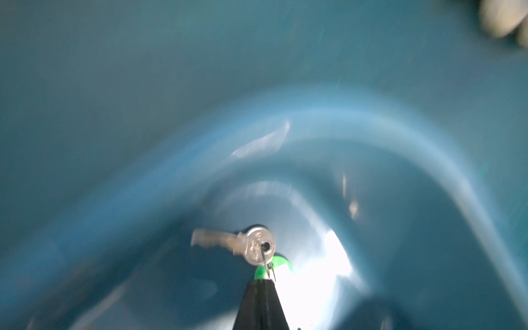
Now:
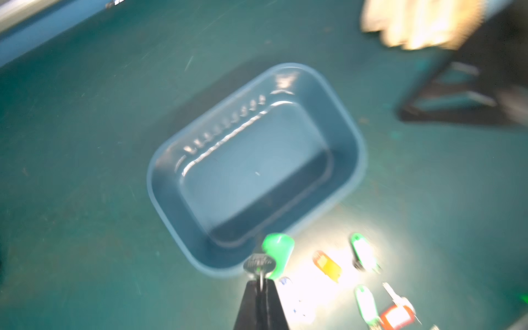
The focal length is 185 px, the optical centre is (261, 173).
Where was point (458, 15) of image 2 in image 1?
out of view
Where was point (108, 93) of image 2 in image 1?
out of view
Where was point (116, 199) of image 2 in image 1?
out of view
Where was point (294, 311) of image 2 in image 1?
out of view
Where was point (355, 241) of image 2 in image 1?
out of view
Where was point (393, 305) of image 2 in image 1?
out of view
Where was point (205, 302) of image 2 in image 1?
out of view
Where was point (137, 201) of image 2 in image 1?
out of view
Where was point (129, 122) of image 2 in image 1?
out of view
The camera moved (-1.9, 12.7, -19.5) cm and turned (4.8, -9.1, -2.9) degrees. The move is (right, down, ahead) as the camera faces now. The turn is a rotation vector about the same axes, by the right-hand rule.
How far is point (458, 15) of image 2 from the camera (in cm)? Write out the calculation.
Match in image 1: out of view, so can't triangulate
Depth by eye ≈ 29.6 cm
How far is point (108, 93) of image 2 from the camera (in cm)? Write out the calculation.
Match in image 1: out of view, so can't triangulate
Depth by eye ≈ 28.3 cm
